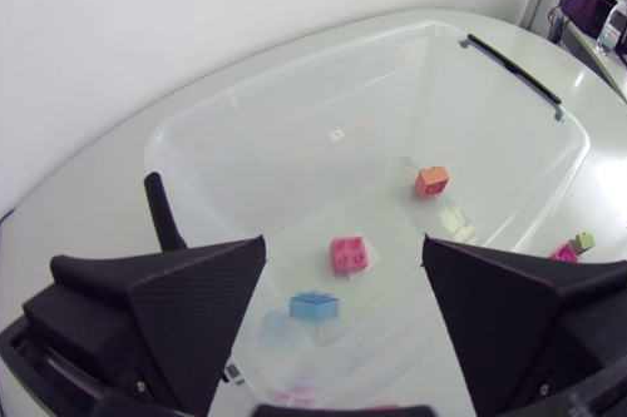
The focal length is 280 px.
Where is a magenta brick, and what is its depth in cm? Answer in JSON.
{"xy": [347, 247], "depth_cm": 28.9}
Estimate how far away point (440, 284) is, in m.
0.09
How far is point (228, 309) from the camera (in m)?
0.07
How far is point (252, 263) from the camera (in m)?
0.09
